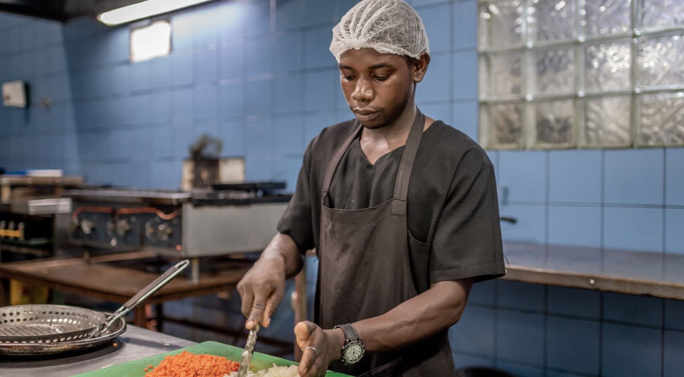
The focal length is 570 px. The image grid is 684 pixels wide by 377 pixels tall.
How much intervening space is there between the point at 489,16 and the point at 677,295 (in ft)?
5.35

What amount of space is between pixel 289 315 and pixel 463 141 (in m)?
2.46

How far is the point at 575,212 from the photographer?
263cm

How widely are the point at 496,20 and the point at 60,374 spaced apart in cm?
246

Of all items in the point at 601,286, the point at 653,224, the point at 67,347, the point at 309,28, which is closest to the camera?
the point at 67,347

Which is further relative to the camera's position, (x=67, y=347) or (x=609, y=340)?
(x=609, y=340)

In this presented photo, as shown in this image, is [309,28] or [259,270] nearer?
[259,270]

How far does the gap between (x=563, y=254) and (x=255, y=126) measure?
2175 mm

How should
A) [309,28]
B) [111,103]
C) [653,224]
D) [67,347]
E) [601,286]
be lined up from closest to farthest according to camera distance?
[67,347] → [601,286] → [653,224] → [309,28] → [111,103]

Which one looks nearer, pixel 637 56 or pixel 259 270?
pixel 259 270

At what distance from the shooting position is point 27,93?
543 cm

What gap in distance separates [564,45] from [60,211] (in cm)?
316

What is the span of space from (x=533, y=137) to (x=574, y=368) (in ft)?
3.61

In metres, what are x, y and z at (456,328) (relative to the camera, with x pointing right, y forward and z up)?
(0.60, 2.97, -0.73)

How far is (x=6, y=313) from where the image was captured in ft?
5.05

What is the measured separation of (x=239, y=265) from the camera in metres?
3.29

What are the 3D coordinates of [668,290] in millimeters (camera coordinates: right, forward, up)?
(1054, 1828, -331)

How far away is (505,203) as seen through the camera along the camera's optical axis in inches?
112

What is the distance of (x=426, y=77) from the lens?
10.0 ft

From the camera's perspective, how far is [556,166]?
2684mm

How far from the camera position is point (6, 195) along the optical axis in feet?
14.5

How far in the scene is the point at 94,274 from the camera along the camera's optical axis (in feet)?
9.80

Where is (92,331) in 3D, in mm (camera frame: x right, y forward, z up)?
(-629, 1429, -361)
